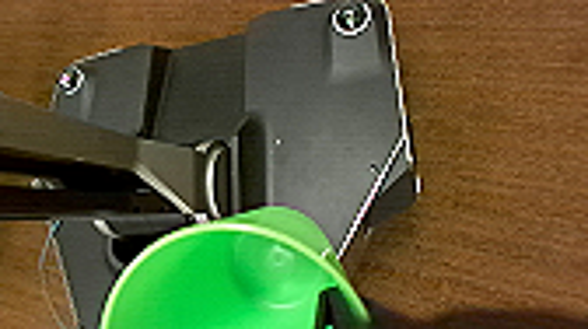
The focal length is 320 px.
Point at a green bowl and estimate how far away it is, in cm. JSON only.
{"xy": [236, 281], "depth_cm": 17.5}
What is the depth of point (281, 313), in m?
0.17
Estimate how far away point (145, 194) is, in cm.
31.6
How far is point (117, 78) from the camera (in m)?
0.59
